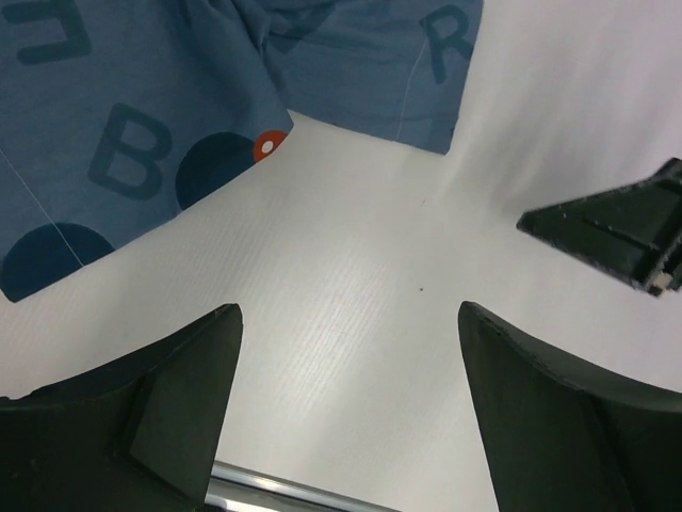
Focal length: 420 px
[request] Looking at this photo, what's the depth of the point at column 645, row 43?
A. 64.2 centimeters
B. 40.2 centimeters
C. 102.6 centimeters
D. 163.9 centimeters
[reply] B
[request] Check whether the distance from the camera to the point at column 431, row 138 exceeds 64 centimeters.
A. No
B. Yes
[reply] A
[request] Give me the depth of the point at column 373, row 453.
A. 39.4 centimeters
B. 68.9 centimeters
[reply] A
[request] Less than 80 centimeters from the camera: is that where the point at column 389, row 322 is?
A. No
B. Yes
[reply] B
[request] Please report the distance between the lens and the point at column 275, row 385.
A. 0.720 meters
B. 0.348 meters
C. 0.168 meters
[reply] B
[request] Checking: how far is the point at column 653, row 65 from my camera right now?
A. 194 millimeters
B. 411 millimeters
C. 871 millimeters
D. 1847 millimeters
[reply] B
